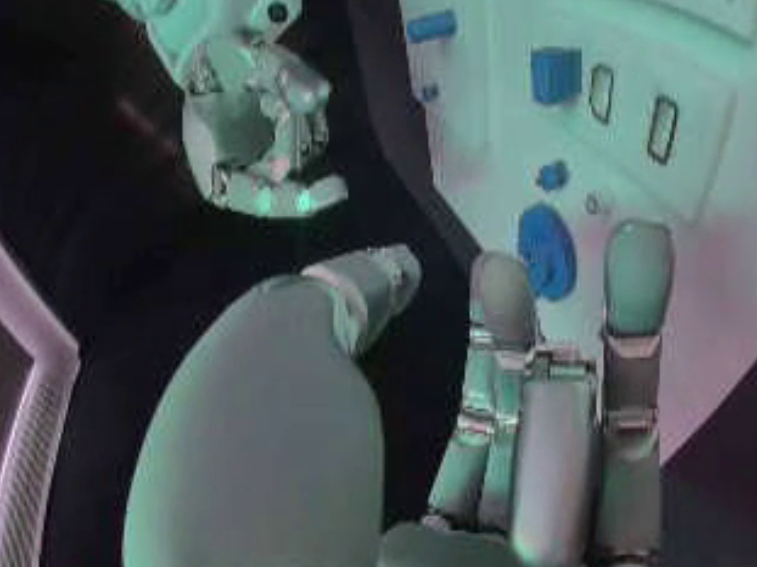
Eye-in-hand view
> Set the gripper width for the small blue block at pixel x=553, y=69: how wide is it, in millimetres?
22
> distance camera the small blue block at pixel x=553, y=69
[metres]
0.128
